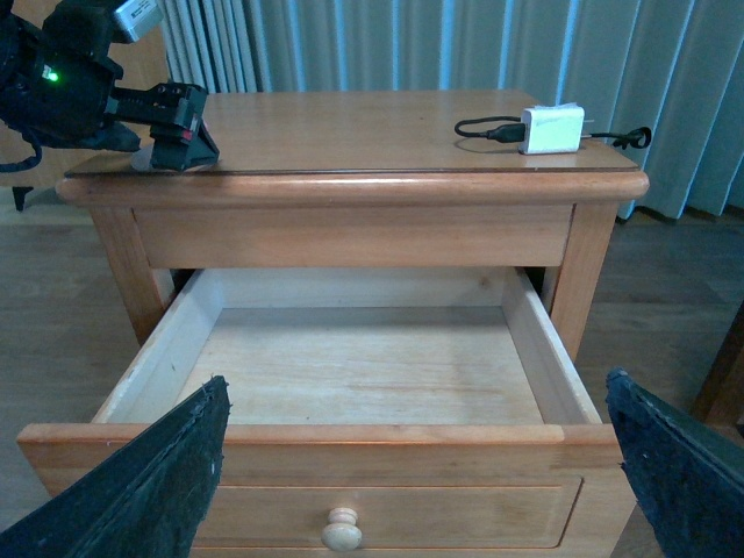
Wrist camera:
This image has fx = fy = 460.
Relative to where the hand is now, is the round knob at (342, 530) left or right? Left.
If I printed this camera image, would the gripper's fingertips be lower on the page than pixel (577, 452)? No.
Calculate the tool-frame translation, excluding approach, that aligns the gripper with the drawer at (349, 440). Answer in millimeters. Left: 22 millimeters, then down: 138 millimeters.
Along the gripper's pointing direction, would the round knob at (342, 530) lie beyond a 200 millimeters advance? No.
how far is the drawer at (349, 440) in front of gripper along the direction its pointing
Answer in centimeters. ~10.7 centimeters.
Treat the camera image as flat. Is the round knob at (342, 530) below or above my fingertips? Below.
